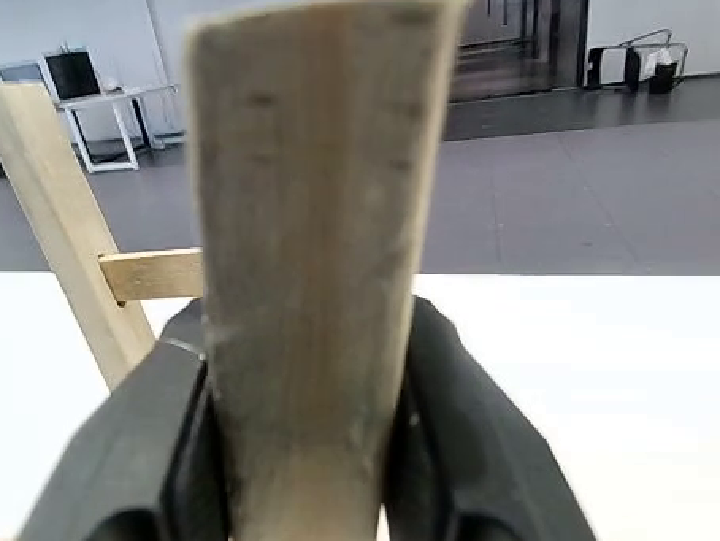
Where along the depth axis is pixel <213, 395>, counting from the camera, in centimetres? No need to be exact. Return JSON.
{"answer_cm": 6}

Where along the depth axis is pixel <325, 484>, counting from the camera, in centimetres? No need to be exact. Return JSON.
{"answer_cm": 7}

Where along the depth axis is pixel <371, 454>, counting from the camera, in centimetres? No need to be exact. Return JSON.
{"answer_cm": 7}

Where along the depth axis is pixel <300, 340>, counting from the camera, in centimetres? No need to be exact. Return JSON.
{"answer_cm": 6}

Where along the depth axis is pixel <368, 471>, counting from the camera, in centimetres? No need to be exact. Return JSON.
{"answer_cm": 7}

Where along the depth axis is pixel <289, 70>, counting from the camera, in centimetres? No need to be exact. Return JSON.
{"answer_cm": 5}

